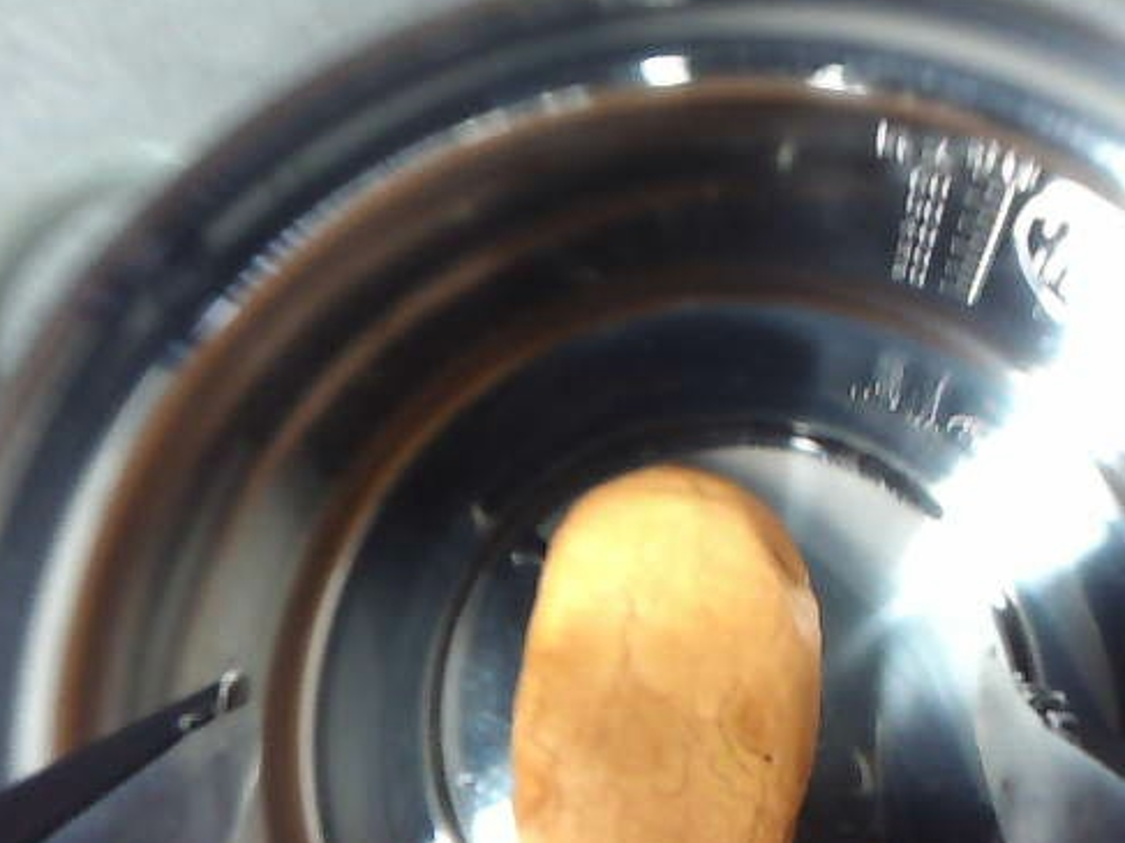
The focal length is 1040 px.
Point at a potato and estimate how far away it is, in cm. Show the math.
Location: (666, 700)
Edge pixels: (517, 707), (811, 752)
Size in pixels = sqrt((811 - 517)^2 + (752 - 707)^2) = 297 px
Physical size: about 5.0 cm
Distance = focal length * physical size / size in pixels = 1040 * 5.0 / 297 = 17.5 cm
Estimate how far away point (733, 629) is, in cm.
16.7
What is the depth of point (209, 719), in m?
0.113
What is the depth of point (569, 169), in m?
0.184
